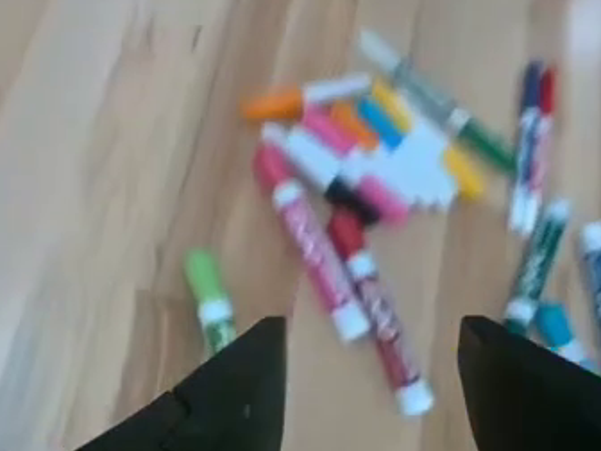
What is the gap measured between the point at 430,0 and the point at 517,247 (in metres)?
0.189

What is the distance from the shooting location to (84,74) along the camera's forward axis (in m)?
0.324

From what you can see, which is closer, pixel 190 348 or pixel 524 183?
pixel 190 348

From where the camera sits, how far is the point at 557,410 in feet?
0.228

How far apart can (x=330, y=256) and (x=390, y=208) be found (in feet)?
0.176

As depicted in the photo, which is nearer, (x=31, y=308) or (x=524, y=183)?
(x=31, y=308)

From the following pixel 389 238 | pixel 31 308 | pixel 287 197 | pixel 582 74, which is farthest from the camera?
pixel 582 74

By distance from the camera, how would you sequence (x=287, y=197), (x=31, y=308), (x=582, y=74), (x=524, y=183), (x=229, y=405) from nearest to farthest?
(x=229, y=405) < (x=31, y=308) < (x=287, y=197) < (x=524, y=183) < (x=582, y=74)

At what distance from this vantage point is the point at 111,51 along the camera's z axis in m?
0.333

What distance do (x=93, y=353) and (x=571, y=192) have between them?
13.12 inches

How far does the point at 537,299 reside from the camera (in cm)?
35.9

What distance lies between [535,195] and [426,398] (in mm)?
165

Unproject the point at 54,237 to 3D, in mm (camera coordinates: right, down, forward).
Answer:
(-122, 6, 294)

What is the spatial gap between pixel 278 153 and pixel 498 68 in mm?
194

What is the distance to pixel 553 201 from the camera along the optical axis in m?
0.402

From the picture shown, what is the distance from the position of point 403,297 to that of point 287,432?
0.341 ft

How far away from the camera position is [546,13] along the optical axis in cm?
45.6

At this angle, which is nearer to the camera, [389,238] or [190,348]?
[190,348]

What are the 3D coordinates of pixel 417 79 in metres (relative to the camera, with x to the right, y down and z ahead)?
(0.079, -0.098, 0.390)

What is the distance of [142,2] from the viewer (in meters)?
0.348

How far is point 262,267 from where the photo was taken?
32.3 cm

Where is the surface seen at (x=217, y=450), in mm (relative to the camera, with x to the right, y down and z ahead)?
(-9, 24, 61)

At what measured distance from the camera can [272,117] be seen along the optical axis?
349 millimetres
